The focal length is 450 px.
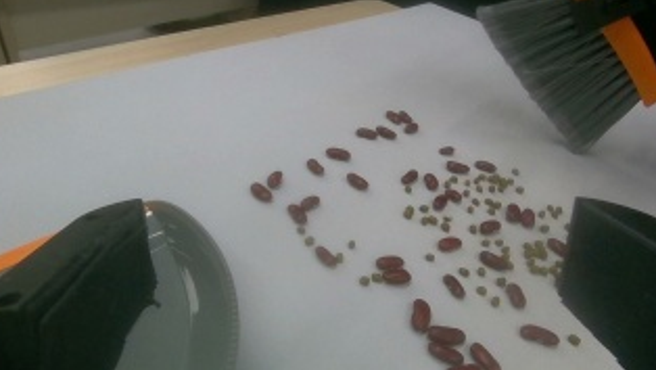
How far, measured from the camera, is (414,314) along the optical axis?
21.6cm

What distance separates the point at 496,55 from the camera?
520 mm

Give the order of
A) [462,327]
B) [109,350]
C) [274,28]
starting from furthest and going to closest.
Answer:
[274,28]
[462,327]
[109,350]

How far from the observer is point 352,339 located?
205mm

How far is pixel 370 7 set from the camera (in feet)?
2.182

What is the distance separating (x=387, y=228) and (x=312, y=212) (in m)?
0.045

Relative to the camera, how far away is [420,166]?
0.323 meters

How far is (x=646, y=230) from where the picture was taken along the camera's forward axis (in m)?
0.077

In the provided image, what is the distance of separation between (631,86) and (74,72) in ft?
1.505

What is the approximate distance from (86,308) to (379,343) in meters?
0.160

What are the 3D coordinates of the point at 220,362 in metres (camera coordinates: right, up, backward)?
(-0.038, -0.063, -0.157)

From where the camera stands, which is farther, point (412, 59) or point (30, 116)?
point (412, 59)

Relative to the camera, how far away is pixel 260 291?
21.9 cm

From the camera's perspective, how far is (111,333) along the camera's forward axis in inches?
2.89

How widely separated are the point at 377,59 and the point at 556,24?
180mm

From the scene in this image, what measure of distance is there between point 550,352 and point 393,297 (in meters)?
0.076

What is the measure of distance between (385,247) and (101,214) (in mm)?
189

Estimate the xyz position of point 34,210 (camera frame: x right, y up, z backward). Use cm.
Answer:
(-16.0, -1.4, -23.8)

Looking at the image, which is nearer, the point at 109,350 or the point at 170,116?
the point at 109,350

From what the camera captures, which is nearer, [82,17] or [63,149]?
[63,149]

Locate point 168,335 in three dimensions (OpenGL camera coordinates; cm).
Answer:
(-6.9, -6.5, -19.1)

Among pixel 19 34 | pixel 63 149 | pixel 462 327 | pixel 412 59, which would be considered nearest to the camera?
pixel 462 327

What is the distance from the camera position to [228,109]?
348 millimetres
